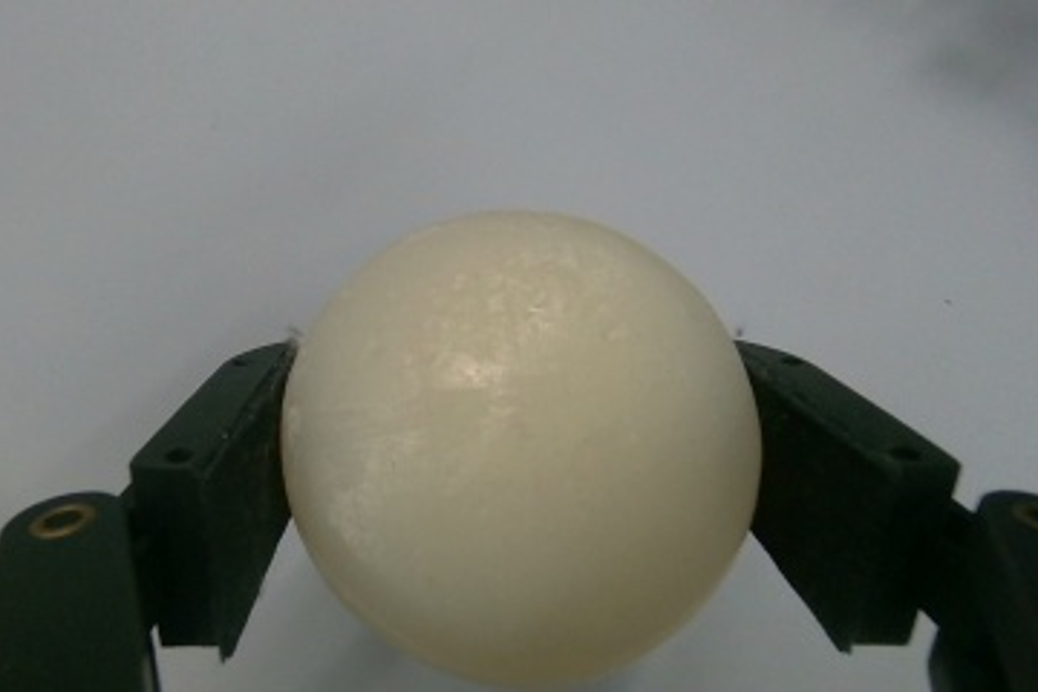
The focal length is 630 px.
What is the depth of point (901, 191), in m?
0.183
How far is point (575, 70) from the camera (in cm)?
20.4
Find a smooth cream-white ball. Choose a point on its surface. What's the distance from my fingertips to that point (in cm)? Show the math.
Where the fingertips would meet: pixel (497, 387), depth ~ 11.4 cm
Smooth cream-white ball: pixel (523, 419), depth ~ 7.3 cm
Forward = object depth - fingertip depth = 7.3 - 11.4 = -4.1 cm
Right of the fingertips ~ 0.0 cm
Down from the fingertips ~ 0.1 cm
Straight-line distance = sqrt(forward**2 + right**2 + down**2) = sqrt((-4.1)**2 + 0.0**2 + 0.1**2) = 4.1 cm
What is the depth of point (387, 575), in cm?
7.3
